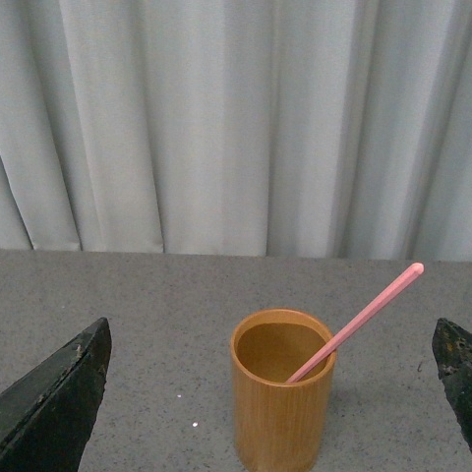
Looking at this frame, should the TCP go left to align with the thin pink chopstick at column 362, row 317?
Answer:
No
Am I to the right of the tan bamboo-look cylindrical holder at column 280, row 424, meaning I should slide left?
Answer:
No
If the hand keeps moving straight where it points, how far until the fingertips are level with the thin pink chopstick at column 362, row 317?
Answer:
Roughly 0.128m
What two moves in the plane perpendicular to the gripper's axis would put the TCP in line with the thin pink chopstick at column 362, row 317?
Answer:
Right: 0.080m, then down: 0.108m
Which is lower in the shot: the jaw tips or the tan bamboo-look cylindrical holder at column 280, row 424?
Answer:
The tan bamboo-look cylindrical holder at column 280, row 424
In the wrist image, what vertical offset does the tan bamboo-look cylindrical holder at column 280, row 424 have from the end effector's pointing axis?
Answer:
Down: 0.198m
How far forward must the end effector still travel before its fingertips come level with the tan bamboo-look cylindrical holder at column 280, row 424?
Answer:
Roughly 0.110m
